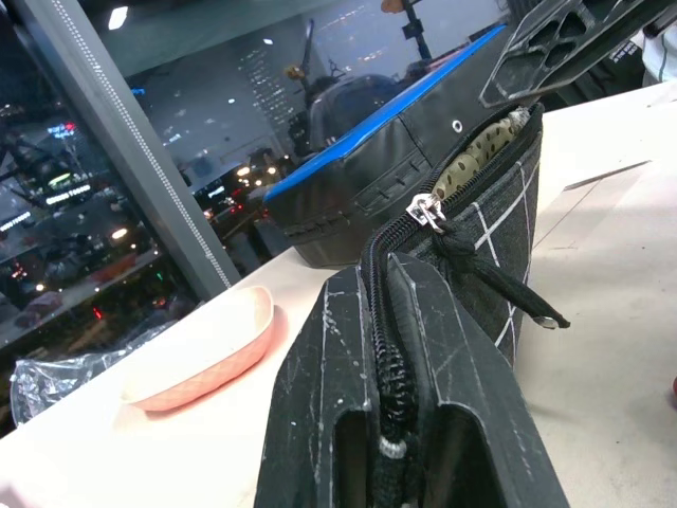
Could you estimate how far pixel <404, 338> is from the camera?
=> 6.9 cm
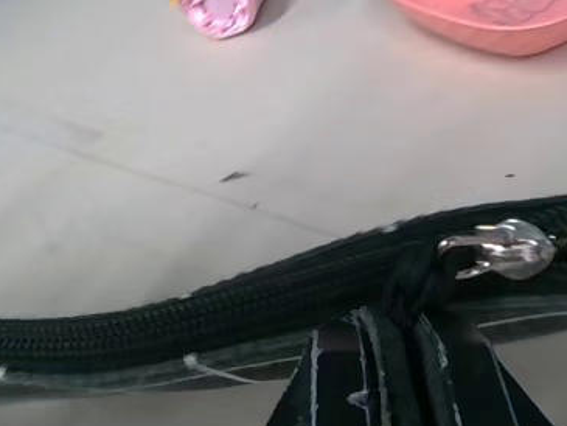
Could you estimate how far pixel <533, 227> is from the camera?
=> 8.3 cm
